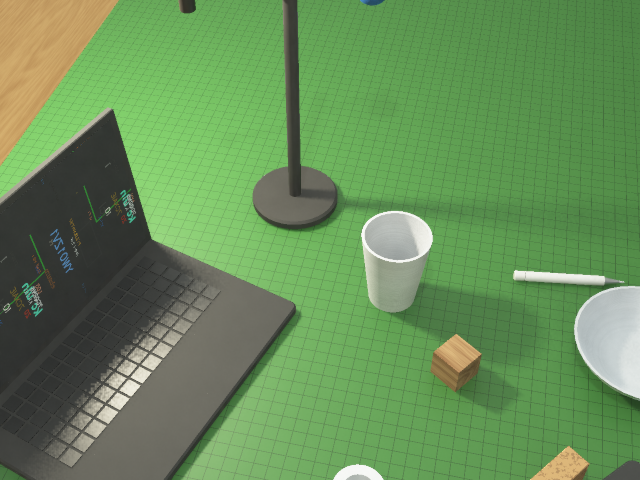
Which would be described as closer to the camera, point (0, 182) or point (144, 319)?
point (144, 319)

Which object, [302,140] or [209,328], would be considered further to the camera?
[302,140]

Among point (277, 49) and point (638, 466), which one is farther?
point (277, 49)

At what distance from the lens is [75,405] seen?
91.5 centimetres

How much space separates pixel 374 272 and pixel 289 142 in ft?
0.681

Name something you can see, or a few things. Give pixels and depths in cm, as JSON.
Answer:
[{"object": "block", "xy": [455, 362], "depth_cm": 92.5}, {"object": "laptop", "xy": [112, 325], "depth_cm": 98.8}]

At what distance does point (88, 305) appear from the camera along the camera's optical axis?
1009 millimetres

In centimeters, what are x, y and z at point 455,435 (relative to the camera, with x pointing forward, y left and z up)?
(90.6, -14.0, -20.3)

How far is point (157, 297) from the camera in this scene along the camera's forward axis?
1016 millimetres

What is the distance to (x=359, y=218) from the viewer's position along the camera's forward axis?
1.124m

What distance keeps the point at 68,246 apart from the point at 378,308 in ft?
1.170

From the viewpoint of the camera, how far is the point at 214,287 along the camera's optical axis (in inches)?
40.47

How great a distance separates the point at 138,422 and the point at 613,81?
34.41 inches

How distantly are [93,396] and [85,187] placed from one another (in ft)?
0.734

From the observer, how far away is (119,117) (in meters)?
1.265

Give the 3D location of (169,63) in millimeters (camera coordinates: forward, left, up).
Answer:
(1357, 234, 274)

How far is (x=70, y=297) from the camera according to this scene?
97.9 centimetres

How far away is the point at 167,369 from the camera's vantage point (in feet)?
3.110
